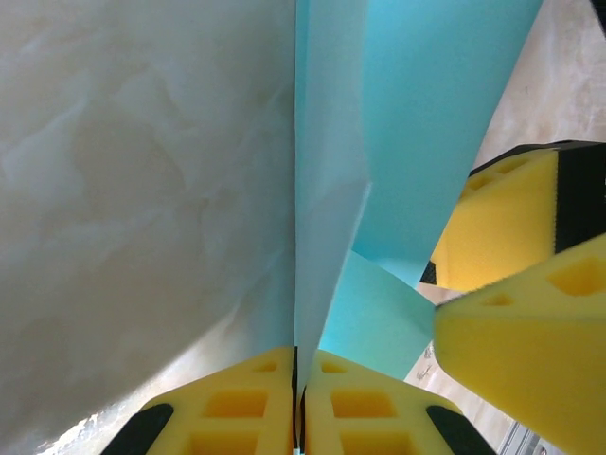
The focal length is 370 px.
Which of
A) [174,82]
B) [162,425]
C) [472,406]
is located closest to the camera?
[162,425]

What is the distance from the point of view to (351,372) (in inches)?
3.01

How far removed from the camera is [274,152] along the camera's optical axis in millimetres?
109

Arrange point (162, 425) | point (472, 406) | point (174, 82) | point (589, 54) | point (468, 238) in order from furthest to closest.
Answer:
point (589, 54), point (472, 406), point (468, 238), point (174, 82), point (162, 425)

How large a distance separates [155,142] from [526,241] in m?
0.12

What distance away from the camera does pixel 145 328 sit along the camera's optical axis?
0.306ft

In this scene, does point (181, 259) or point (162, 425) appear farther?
point (181, 259)

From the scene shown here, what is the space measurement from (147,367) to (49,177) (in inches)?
2.02

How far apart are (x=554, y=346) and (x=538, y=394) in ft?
0.04

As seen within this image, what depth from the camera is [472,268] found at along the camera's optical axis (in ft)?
0.42

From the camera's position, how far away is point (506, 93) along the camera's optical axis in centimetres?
19.0

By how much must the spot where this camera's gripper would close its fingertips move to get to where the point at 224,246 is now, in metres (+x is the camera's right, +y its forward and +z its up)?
(-0.021, 0.010, 0.030)

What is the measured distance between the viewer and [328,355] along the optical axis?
0.08 metres

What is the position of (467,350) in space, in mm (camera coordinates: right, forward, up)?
(34, 75, -24)

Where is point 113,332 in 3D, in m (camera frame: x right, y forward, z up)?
(-0.044, 0.089, -0.024)

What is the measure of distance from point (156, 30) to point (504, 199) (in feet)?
0.37

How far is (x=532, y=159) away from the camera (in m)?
0.12

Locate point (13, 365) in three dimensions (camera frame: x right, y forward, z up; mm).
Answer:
(-59, 77, -28)

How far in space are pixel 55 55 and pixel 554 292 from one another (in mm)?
107

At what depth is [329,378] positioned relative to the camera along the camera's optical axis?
7.3 centimetres

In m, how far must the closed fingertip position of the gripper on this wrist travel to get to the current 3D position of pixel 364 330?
0.03

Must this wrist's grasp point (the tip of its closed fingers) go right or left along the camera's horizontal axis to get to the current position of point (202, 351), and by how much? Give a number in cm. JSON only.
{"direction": "left", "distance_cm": 2.7}

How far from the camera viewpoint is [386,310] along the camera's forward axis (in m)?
0.11

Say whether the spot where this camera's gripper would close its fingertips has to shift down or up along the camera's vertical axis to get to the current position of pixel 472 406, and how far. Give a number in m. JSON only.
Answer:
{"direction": "down", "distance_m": 0.072}

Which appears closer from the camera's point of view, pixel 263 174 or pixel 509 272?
pixel 263 174
